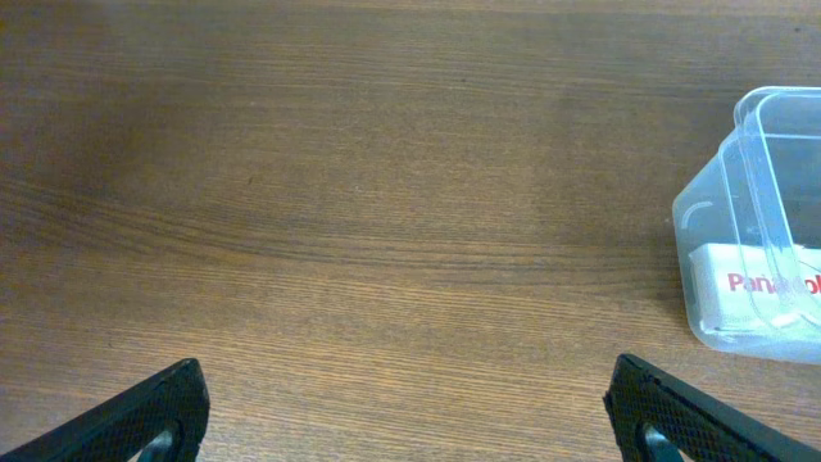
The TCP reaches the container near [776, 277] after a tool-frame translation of 170 millimeters to the right, 31 millimeters down and 92 millimeters forward.
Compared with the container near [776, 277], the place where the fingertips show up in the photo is lower.
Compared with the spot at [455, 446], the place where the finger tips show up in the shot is higher.
